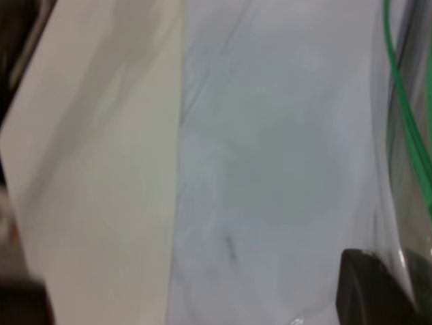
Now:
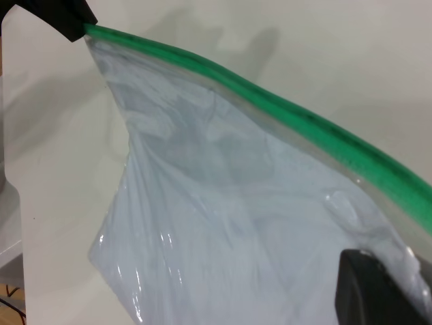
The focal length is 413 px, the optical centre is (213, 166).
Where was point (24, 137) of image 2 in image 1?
[57, 205]
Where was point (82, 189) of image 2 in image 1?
[121, 226]
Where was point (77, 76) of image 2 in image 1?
[87, 119]
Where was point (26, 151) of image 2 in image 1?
[62, 219]
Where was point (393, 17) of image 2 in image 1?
out of view
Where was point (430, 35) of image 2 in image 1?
out of view
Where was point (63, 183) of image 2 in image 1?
[102, 230]
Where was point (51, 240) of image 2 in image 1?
[105, 300]
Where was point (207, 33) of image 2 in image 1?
out of view
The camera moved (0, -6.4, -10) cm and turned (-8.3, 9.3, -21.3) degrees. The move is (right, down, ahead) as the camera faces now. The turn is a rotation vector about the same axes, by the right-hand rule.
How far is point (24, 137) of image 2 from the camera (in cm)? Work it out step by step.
Same point in image 1: (57, 205)
Lens distortion: small
Corrected for the turn = (57, 205) rotated by (8.3, -9.3, 21.3) degrees = (-18, 69)
Disparity in y = 69 - 137 = -68 px
Pixels from centre = 69 - 166 = -97 px
Depth = (focal length · move down - pixels from centre · move ahead) / disparity = (413 · (-6.4) - (-97) · (-10)) / (-68) = (-2643.2 - 970) / (-68) = -3613.2 / (-68) = 53.1 cm
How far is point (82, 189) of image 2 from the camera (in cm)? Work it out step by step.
Same point in image 1: (121, 226)
Lens distortion: small
Corrected for the turn = (121, 226) rotated by (8.3, -9.3, 21.3) degrees = (44, 117)
Disparity in y = 117 - 189 = -72 px
Pixels from centre = 117 - 166 = -49 px
Depth = (focal length · move down - pixels from centre · move ahead) / disparity = (413 · (-6.4) - (-49) · (-10)) / (-72) = (-2643.2 - 490) / (-72) = -3133.2 / (-72) = 43.5 cm
